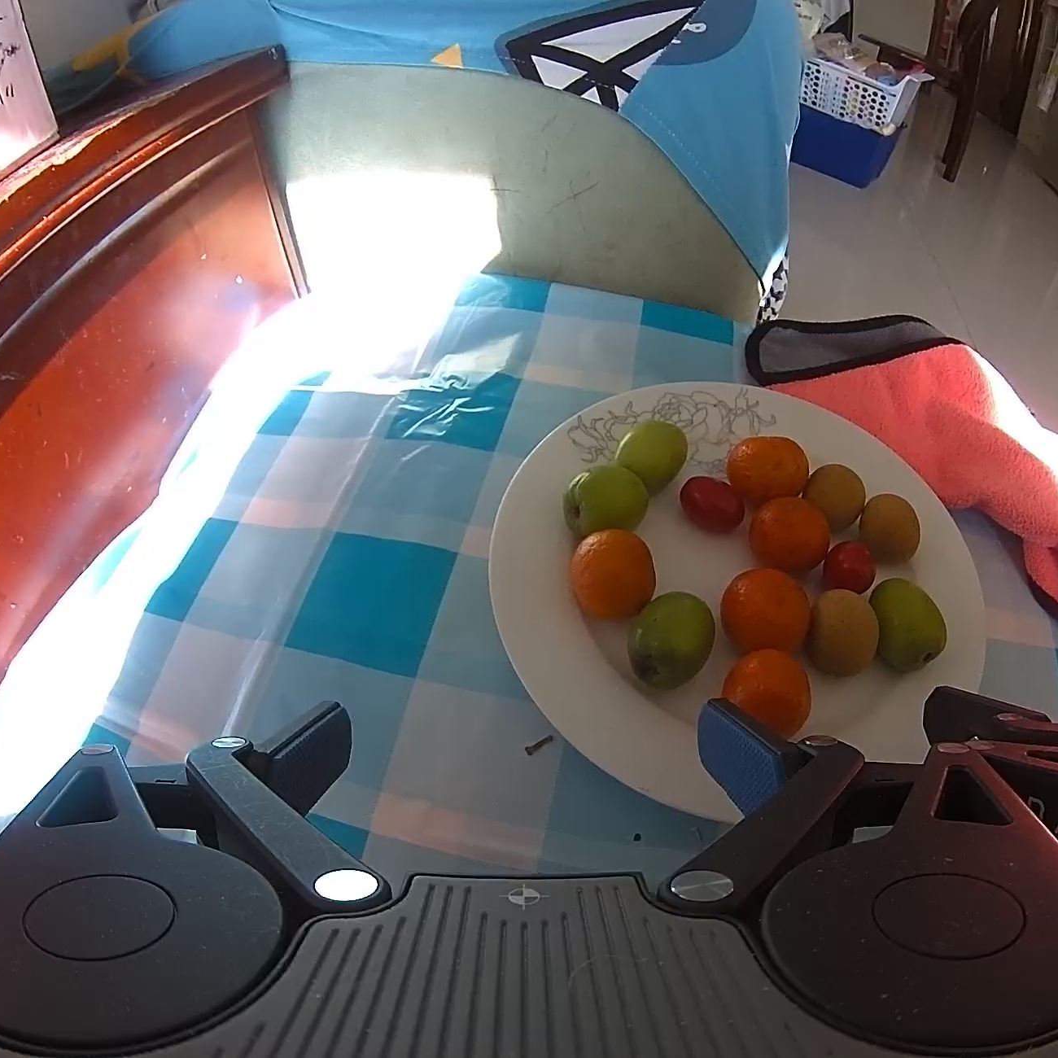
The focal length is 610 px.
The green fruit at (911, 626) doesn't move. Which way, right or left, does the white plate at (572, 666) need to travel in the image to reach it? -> Right.
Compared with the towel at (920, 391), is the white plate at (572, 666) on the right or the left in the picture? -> Left.
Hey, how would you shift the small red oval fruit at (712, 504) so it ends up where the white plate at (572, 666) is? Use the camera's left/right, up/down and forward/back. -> 5.8 cm left, 5.8 cm down, 3.0 cm back.
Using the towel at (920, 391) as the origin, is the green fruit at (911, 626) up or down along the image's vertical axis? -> Down.
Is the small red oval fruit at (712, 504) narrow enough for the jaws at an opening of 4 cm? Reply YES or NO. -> YES.
